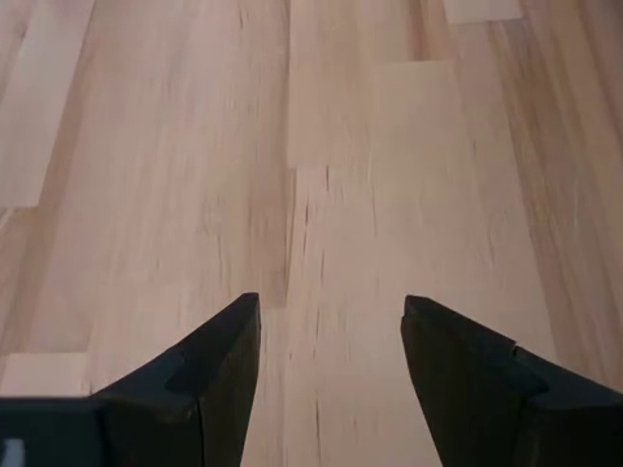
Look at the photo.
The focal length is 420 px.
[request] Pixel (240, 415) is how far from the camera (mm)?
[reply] 82 mm
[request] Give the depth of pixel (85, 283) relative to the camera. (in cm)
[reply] 20.3 cm
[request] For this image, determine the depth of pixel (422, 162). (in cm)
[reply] 21.2 cm
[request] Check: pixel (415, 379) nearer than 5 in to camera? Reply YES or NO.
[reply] YES
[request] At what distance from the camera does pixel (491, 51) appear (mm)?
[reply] 235 mm
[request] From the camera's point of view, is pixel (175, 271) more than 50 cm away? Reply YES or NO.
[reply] NO
